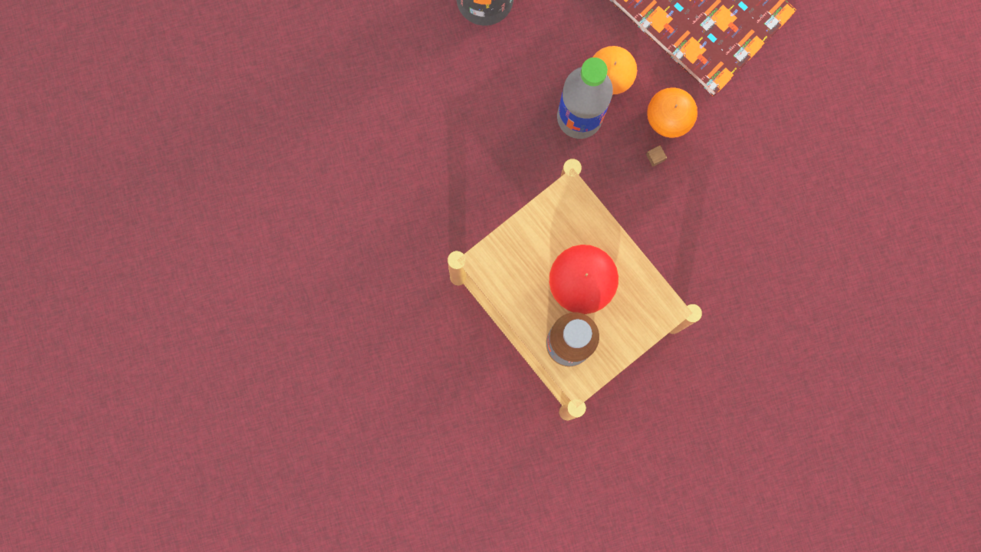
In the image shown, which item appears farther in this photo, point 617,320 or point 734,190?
point 734,190

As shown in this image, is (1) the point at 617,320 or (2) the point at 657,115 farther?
(2) the point at 657,115

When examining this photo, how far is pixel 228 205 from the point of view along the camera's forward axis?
1.876 metres

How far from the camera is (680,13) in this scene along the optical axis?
189.6cm

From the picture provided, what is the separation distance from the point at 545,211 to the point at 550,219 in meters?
0.012

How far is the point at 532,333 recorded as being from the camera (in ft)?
5.551

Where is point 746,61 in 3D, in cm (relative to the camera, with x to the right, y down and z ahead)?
(33.9, -28.3, 190.7)

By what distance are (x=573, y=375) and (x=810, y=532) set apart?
0.401 metres

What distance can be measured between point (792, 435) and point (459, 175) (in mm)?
544

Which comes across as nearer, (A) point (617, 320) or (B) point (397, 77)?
(A) point (617, 320)

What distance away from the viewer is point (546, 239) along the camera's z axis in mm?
1706

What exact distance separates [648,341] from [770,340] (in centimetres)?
24.5

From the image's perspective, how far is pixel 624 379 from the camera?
73.01 inches

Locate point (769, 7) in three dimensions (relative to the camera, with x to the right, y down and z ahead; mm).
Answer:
(366, -353, 1898)

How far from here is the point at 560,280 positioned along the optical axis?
1.636 m

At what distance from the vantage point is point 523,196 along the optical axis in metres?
1.882

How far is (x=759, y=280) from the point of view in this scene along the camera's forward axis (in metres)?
1.872
